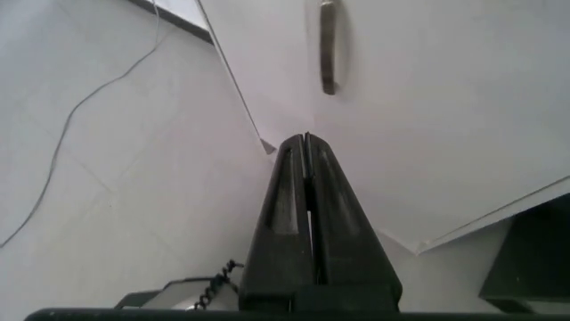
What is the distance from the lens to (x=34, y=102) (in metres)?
1.37

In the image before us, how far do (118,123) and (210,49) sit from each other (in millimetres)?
490

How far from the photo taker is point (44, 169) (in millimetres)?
1189

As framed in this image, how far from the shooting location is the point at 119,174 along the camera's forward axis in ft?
3.62

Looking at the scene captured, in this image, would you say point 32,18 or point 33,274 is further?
point 32,18

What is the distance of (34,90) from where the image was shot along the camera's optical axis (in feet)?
4.61

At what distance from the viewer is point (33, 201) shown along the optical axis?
1.14 m

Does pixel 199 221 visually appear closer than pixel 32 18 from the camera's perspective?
Yes

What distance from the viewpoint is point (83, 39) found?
147.3cm

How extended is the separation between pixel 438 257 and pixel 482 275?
4.41 inches

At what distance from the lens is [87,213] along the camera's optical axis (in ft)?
3.51

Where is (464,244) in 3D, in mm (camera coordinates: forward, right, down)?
(782, 488, 230)

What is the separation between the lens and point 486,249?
76.8 centimetres

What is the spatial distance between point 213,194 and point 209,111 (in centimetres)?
34.8

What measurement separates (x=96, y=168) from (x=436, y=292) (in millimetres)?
1231

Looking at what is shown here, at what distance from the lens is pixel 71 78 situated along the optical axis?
1.38m

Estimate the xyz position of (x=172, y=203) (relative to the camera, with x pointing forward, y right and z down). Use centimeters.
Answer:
(100.5, -38.4, 15.3)

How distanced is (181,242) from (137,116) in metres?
0.58

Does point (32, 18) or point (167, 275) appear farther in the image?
point (32, 18)

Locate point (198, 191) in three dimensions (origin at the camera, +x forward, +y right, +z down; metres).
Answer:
(0.996, -0.292, 0.109)

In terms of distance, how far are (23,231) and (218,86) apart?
0.92 m
